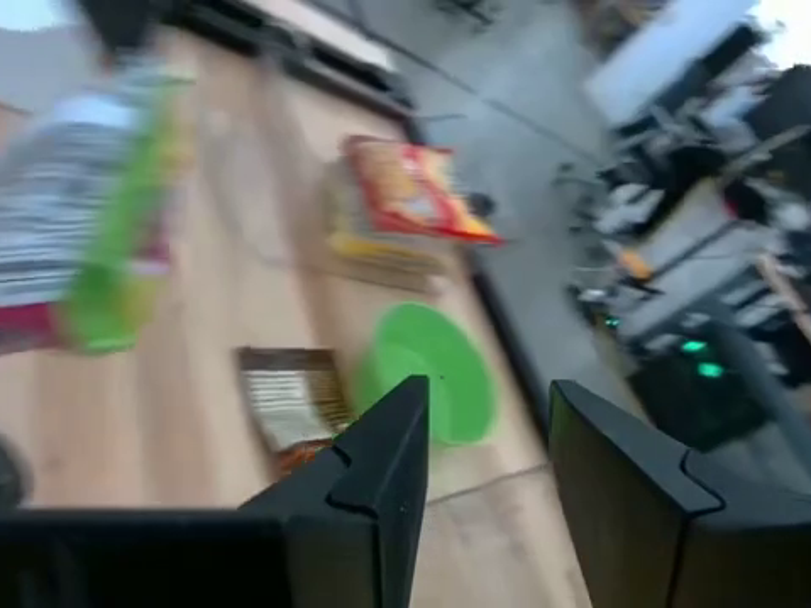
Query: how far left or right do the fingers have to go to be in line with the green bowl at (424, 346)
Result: Left 26mm.
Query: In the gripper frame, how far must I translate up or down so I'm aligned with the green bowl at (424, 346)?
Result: Down 140mm.
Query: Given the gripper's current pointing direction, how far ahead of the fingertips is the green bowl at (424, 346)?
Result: 330mm.
